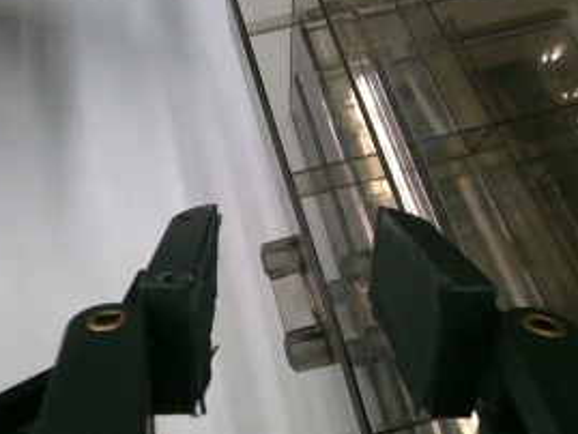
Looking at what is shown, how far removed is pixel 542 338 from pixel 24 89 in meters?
0.290

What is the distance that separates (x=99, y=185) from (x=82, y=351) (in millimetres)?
197

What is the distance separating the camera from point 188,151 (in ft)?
0.811

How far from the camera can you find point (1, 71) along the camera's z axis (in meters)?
0.268

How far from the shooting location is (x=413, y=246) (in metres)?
0.087

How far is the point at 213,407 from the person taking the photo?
19.8 centimetres

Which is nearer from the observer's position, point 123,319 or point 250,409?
point 123,319

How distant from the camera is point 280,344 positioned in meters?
0.208

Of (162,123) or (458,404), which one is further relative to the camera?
(162,123)

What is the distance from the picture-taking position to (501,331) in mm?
72

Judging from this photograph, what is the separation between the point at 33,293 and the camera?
21.6 centimetres

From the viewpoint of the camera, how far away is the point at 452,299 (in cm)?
7.4

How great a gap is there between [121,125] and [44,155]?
45mm

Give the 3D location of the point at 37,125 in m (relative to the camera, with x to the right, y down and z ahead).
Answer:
(-0.143, -0.052, 0.254)

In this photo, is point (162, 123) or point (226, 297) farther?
point (162, 123)

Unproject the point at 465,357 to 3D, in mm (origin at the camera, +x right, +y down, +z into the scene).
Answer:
(28, 22, 77)

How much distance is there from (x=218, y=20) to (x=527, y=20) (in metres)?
0.169

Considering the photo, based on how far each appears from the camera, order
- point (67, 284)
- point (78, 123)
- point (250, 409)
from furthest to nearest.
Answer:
point (78, 123), point (67, 284), point (250, 409)

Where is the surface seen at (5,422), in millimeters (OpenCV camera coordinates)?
(-37, 27, 59)

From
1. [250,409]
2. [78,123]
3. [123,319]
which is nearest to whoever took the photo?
[123,319]

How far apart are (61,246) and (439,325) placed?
204 millimetres

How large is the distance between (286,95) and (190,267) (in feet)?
0.661

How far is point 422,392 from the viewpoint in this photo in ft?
0.262
